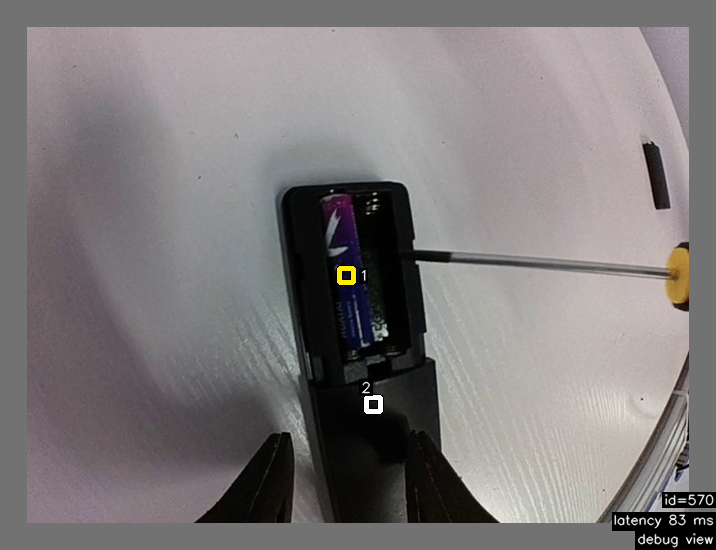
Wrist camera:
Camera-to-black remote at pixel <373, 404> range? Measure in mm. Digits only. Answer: 95
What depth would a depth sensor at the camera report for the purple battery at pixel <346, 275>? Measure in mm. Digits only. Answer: 94
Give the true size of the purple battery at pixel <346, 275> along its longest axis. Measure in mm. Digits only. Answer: 42
